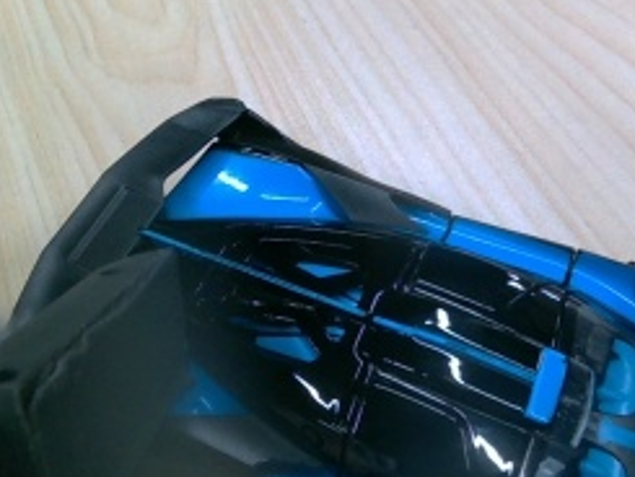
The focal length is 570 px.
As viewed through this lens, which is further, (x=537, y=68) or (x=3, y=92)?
(x=3, y=92)

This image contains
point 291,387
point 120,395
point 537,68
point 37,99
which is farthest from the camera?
point 37,99

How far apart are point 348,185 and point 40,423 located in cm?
7.0

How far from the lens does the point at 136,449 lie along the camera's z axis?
0.07 meters

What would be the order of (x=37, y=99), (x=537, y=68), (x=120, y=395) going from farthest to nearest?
(x=37, y=99)
(x=537, y=68)
(x=120, y=395)

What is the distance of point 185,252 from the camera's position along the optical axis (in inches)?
4.30

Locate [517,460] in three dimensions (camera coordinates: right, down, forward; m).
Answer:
(0.029, 0.033, 0.080)

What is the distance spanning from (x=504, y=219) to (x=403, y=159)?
0.03m

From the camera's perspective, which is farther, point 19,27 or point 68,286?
point 19,27

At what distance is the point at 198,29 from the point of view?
0.603ft

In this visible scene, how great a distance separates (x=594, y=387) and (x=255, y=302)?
0.193 ft

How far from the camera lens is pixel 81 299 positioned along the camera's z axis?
74mm

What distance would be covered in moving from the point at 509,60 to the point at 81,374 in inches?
5.52

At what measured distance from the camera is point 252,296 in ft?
0.33

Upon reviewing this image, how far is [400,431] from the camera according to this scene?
8.4 centimetres

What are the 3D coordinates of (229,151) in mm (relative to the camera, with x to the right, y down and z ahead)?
(-17, -18, 118)

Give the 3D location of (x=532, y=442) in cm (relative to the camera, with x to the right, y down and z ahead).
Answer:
(3.2, 3.0, 7.9)

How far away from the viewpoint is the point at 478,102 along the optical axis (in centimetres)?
15.2

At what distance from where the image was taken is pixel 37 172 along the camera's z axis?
16.4 centimetres

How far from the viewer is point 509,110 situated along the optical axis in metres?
0.15

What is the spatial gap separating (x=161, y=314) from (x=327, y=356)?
0.03 meters

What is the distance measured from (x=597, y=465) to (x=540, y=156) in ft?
0.27

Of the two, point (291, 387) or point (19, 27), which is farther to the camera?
point (19, 27)
